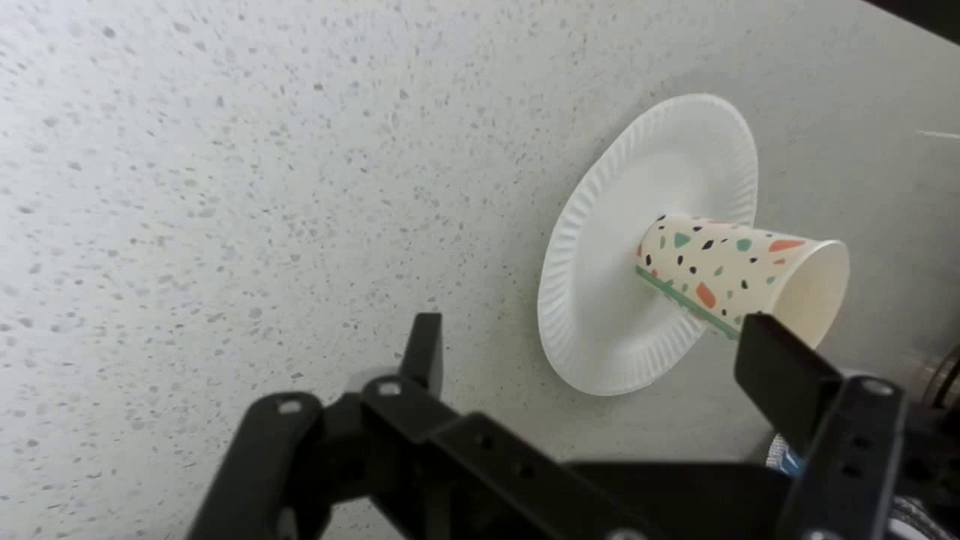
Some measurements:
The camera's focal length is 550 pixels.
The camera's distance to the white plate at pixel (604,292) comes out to 39.8 cm.
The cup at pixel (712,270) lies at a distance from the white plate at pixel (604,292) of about 8.1 cm.
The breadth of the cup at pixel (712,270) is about 7.1 cm.
